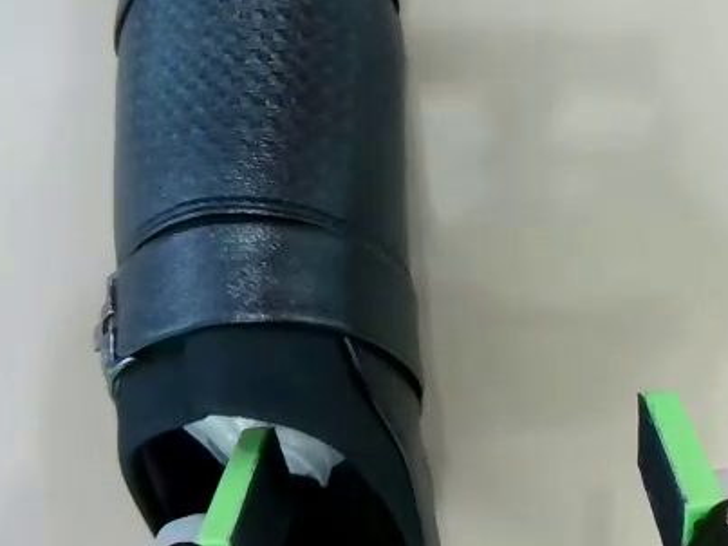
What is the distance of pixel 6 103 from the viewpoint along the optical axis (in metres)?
0.216

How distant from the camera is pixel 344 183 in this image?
5.69 inches

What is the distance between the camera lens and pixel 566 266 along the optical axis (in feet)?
0.662

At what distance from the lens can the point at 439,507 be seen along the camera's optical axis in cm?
23.0

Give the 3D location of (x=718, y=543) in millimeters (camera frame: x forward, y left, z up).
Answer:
(82, -51, -41)

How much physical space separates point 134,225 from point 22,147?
0.369 ft

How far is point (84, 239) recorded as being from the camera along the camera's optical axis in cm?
22.4

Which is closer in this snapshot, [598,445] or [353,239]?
[353,239]

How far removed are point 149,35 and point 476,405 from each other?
0.154m

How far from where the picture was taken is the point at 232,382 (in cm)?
12.2

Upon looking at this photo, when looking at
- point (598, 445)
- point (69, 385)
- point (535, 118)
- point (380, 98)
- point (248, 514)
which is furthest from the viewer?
point (69, 385)

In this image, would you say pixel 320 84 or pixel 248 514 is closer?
pixel 248 514

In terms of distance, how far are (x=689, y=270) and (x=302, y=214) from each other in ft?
0.436

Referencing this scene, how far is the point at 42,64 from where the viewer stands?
210 millimetres

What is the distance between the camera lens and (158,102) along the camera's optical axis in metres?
0.147

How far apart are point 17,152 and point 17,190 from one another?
0.014m

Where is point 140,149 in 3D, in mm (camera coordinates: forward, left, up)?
(147, 53, 28)

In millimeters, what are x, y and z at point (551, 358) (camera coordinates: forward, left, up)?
(210, -62, -29)

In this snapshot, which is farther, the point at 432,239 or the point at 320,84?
the point at 432,239

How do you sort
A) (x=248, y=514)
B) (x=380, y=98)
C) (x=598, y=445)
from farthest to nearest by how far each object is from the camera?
(x=598, y=445)
(x=380, y=98)
(x=248, y=514)

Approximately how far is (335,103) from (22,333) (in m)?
0.171

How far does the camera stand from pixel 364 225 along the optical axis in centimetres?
14.5

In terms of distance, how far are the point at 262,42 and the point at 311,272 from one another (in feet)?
0.183
